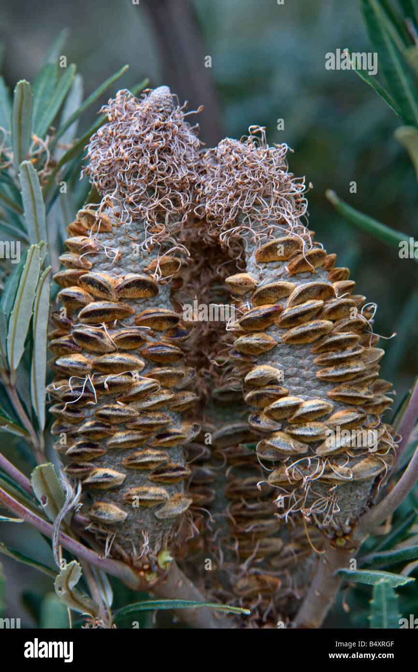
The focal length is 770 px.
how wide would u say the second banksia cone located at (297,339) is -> 4.6 cm
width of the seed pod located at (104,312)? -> 0.6 cm
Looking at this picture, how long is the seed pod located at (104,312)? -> 1.8 cm
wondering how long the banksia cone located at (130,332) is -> 15.0 cm
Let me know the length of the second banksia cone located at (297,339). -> 12.9 cm
